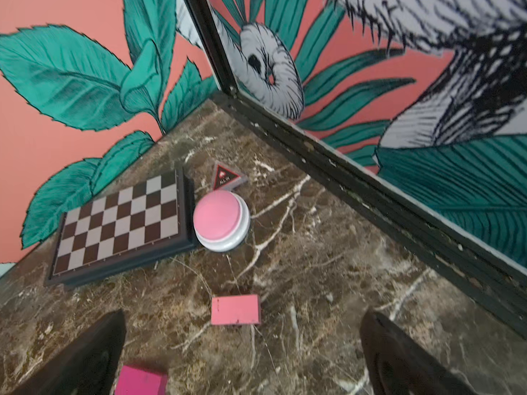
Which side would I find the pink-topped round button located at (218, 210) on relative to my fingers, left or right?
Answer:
Confirmed: left.
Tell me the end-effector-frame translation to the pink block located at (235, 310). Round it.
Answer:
Move 1 cm left, 17 cm down and 14 cm forward.
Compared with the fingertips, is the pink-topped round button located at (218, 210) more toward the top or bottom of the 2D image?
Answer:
The pink-topped round button located at (218, 210) is closer to the top edge than the fingertips.
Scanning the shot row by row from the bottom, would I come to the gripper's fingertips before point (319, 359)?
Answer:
No.
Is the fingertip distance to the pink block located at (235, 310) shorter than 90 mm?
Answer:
no
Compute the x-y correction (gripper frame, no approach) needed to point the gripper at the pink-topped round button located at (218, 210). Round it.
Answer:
It's 3 cm left and 10 cm down.
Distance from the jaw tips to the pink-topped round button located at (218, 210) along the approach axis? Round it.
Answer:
Around 23 cm forward.
